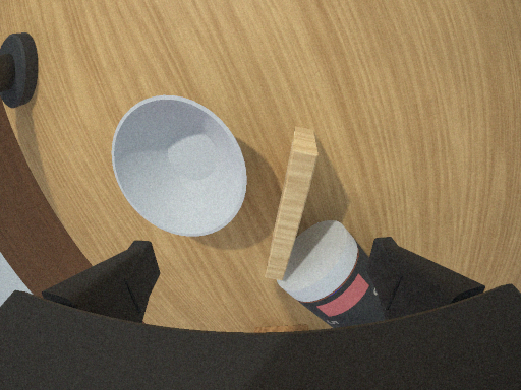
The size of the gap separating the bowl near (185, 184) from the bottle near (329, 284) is 2in.
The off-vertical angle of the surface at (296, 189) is 90 deg.
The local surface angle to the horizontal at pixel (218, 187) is 48 deg.
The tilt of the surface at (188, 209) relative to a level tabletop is 51 deg.
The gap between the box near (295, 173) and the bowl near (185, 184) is 1in.
